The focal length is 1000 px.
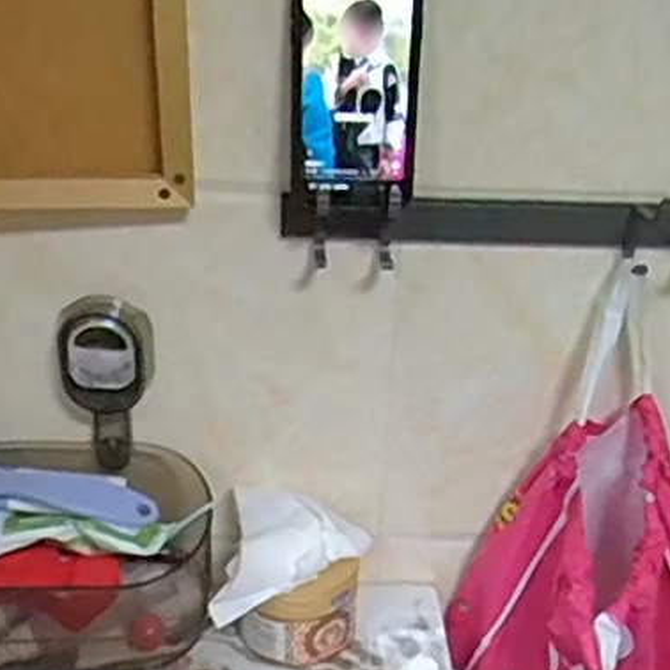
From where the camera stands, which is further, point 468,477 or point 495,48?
point 468,477

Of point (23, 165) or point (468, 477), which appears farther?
point (468, 477)

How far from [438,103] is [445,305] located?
15.0 centimetres

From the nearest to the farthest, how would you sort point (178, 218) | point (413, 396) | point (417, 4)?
point (417, 4) → point (178, 218) → point (413, 396)

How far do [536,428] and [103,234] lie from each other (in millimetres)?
369

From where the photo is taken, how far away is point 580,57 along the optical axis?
26.08 inches

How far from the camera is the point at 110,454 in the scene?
2.514ft

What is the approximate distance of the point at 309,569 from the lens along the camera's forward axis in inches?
29.03

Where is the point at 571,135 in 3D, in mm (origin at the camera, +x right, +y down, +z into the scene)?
(161, -134, 687)

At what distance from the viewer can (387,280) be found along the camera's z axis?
0.72m

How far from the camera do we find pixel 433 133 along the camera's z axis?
667 millimetres

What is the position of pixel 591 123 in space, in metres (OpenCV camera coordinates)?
(0.174, -0.142, 0.685)

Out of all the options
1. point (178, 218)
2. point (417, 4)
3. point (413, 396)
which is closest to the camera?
point (417, 4)

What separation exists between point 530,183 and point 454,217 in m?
0.06

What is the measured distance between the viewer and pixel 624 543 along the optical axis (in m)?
0.84

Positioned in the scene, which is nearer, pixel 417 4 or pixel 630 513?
pixel 417 4

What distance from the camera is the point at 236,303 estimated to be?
73.3 cm

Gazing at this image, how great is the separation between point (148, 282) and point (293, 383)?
13.3 centimetres

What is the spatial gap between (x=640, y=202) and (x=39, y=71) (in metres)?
0.40

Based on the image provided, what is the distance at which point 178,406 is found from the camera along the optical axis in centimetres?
77.2

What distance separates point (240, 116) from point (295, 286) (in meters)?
0.12

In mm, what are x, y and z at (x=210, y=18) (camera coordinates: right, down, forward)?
(-76, -192, 641)

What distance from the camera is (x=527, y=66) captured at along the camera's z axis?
65.9 cm
